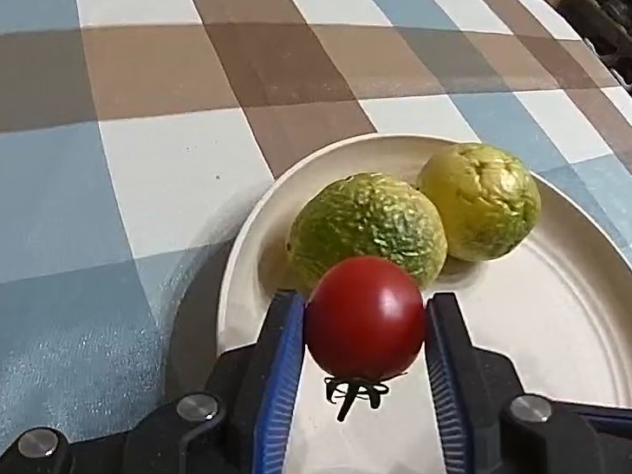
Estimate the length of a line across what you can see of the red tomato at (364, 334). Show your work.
Real size ≈ 2.9 cm
Edge pixels: (362, 378), (368, 257)
Size in the image = √((368 − 362)² + (378 − 257)²) = 121 px
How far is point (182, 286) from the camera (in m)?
0.170
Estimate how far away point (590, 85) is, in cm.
42.5
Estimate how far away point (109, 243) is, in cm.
16.8
